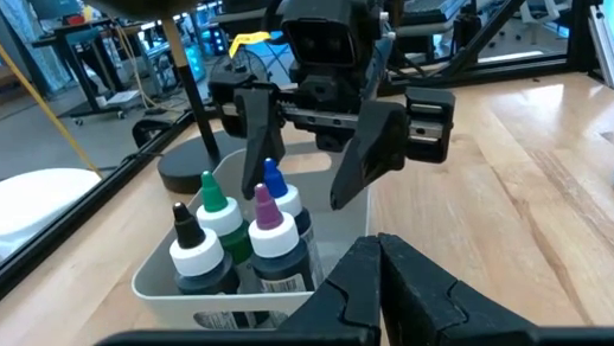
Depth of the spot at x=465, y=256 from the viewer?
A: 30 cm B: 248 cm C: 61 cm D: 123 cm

A

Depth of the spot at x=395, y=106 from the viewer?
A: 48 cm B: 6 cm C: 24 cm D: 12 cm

C

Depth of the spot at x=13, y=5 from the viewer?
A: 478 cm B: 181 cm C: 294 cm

A

